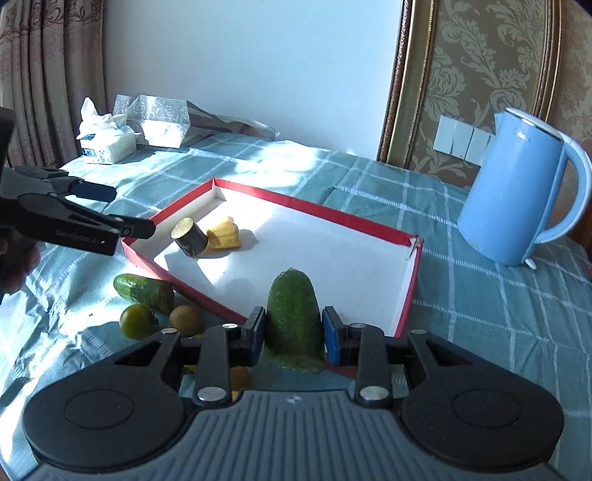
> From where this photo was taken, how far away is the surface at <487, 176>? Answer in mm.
~346 millimetres
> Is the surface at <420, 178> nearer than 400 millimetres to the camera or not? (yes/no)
No
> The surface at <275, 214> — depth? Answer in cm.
~38.9 centimetres
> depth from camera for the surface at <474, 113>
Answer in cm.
~49.1 centimetres
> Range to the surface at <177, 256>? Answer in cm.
~31.8 centimetres
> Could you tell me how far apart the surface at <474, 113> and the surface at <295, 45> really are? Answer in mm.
~485 millimetres
